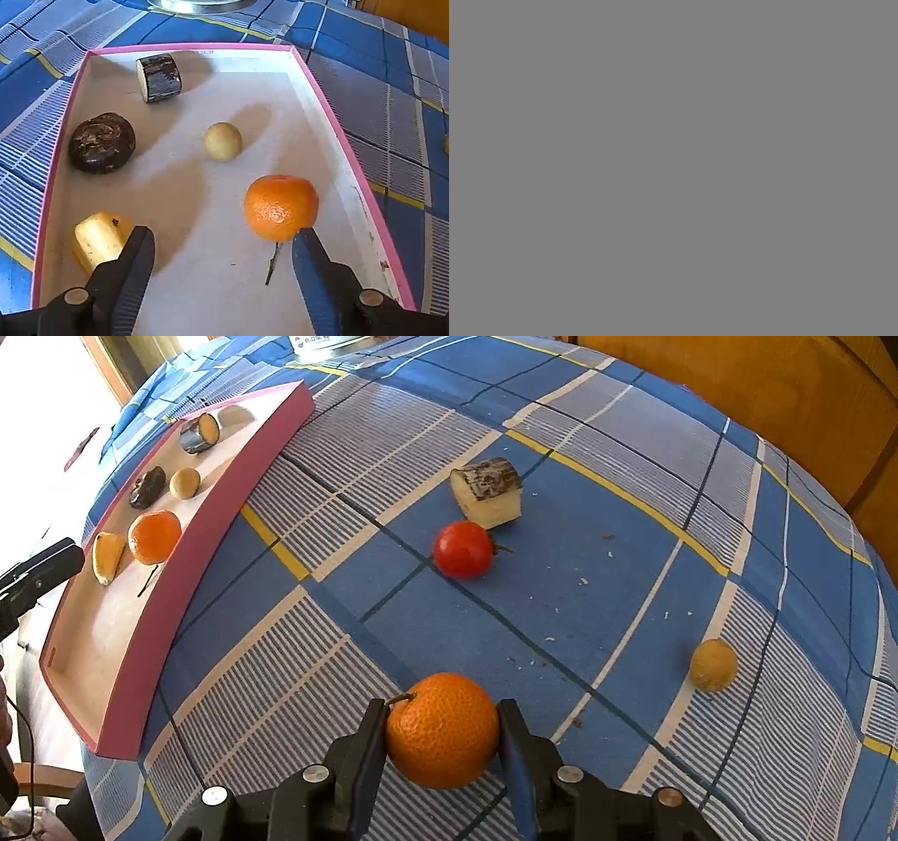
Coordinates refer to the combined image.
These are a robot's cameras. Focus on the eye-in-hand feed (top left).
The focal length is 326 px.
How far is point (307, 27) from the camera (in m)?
0.376
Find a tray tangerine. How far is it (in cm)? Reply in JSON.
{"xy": [281, 206], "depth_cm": 16.3}
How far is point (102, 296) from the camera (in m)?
0.075
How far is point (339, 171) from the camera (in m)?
0.211
